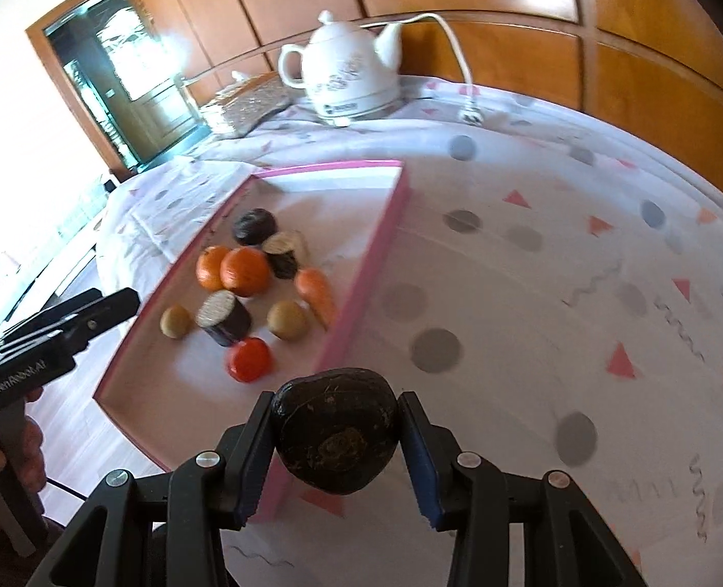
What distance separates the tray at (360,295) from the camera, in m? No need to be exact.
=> About 0.20 m.
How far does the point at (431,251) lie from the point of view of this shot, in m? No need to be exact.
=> About 0.24 m.
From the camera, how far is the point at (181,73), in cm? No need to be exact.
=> About 102 cm.
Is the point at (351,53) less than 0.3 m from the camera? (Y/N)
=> N.
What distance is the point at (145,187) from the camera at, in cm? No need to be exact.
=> About 58 cm.
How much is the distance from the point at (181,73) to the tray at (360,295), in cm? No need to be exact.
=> About 154 cm.
